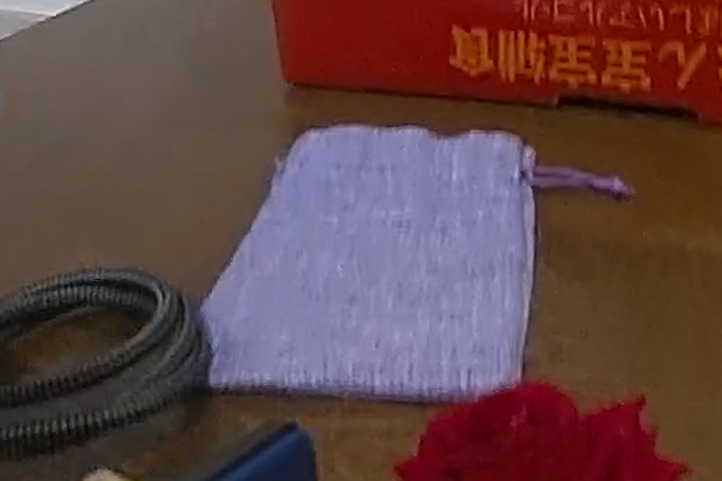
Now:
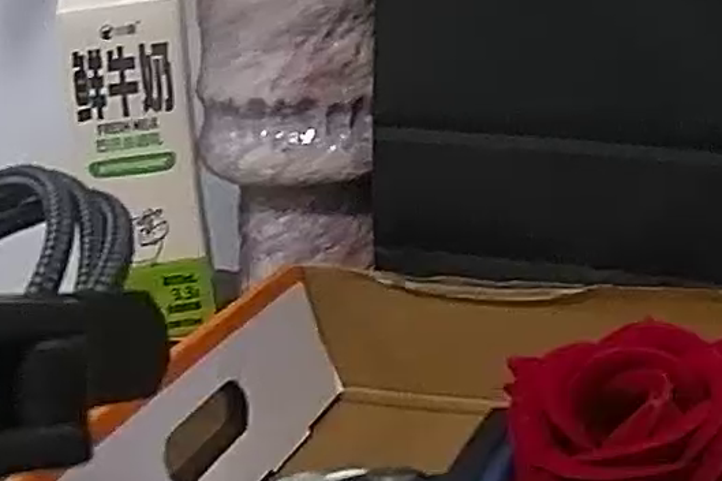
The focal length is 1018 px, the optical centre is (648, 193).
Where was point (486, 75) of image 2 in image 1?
out of view
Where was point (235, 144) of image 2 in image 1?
out of view
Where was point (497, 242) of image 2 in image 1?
out of view
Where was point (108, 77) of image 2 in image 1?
out of view
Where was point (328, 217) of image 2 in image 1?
out of view
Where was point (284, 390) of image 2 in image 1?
out of view
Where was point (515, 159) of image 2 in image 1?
out of view
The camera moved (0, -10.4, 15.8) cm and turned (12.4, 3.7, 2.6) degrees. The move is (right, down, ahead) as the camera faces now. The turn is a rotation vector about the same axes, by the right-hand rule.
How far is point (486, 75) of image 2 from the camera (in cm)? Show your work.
Match in image 1: out of view, so can't triangulate
Depth by eye ~ 48.6 cm
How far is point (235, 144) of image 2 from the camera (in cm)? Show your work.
Match in image 1: out of view, so can't triangulate
Depth by eye ~ 51.4 cm
